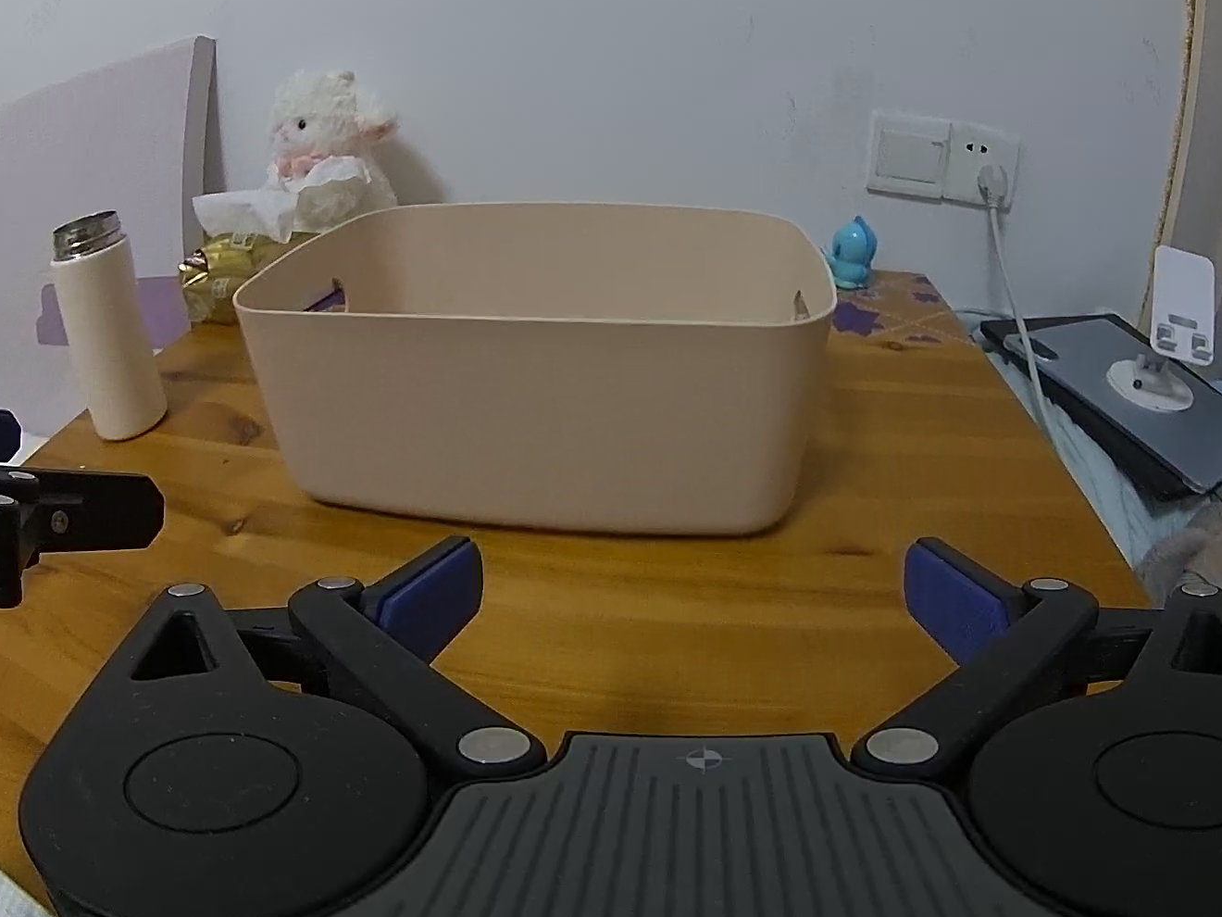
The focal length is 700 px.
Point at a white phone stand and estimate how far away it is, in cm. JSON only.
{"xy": [1170, 337], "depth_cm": 51.3}
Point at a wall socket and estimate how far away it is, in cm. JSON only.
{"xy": [943, 161], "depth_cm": 68.5}
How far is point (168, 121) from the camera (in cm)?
60.5
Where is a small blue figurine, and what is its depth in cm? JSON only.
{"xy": [855, 249], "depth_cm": 65.3}
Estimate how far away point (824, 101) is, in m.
0.666
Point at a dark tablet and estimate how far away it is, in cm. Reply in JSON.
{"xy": [1202, 442], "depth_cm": 50.7}
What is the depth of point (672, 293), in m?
0.460
